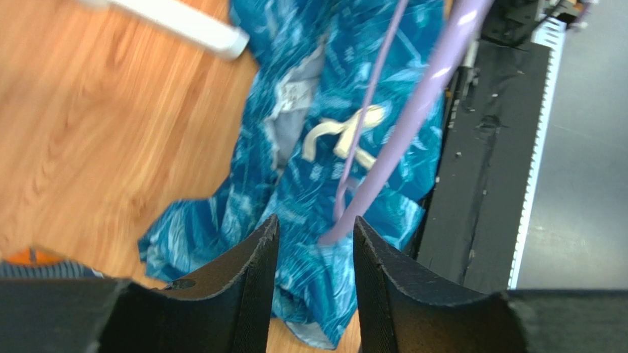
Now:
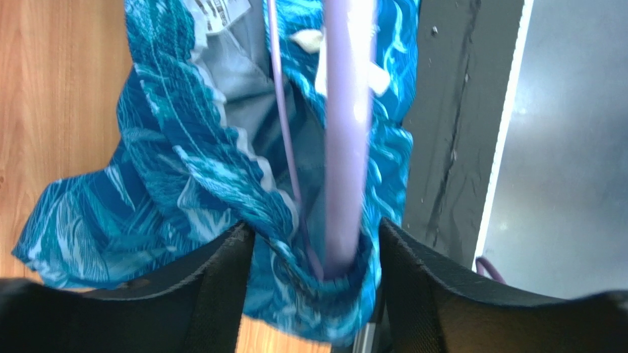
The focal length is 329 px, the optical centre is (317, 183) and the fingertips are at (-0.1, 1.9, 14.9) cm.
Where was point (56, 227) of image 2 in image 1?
[170, 227]
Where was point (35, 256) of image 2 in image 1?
[153, 241]
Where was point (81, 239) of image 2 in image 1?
[181, 239]
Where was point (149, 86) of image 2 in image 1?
[243, 140]
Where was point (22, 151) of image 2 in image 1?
[162, 190]
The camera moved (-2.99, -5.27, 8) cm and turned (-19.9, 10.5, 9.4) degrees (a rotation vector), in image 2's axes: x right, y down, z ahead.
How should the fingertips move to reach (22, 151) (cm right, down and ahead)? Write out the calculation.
Same point in image 1: (162, 190)
Lens distortion: small
With the camera's turn undone = (162, 190) rotated by (19.9, -10.5, -9.4) degrees = (65, 102)
Disparity in y = 102 - 151 = -49 px
Pixels from centre = 102 - 183 = -81 px
Depth = (focal length * move down - pixels from centre * move ahead) / disparity = (329 * (-5.27) - (-81) * 8) / (-49) = (-1733.83 - (-648)) / (-49) = -1085.83 / (-49) = 22.2 cm
Right of the camera: about -20.2 cm
Down from the camera: about -2.2 cm
From the fingertips = (right, down, depth) - fingertips = (-20.2, -2.2, 22.2) - (-0.1, 1.9, 14.9) = (-20.1, -4.1, 7.3) cm
Between the fingers? no
